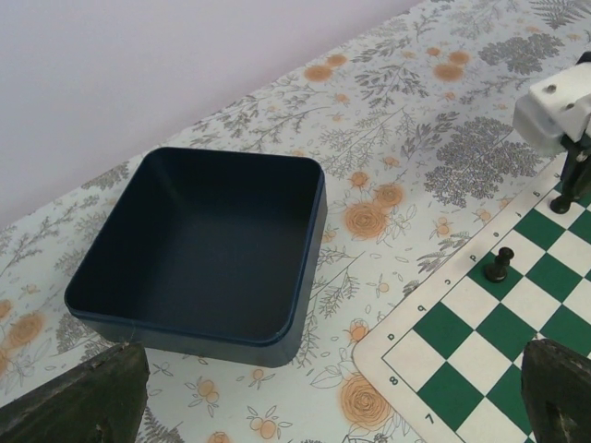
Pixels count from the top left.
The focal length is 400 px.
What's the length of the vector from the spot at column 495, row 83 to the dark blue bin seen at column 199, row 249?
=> 432 mm
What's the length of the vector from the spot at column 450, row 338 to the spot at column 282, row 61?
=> 439 mm
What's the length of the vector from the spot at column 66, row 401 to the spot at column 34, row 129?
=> 445 mm
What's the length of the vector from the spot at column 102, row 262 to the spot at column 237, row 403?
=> 166 mm
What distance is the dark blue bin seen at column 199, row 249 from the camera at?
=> 410 mm
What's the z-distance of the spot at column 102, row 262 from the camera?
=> 356 mm
